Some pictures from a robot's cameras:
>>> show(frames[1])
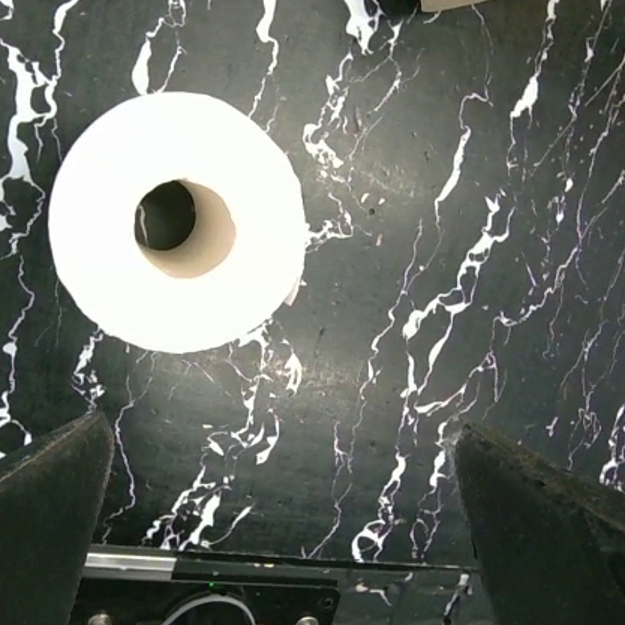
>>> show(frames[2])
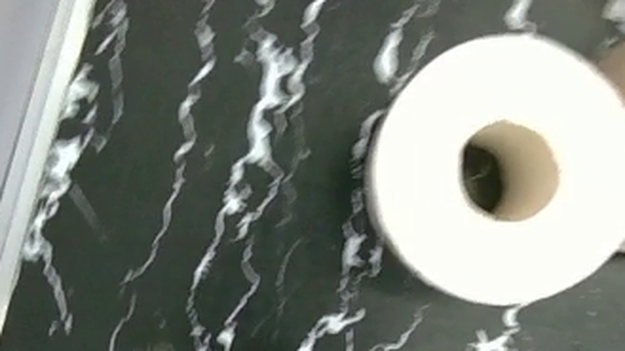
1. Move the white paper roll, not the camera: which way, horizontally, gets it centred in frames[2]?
Left
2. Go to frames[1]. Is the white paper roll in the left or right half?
Left
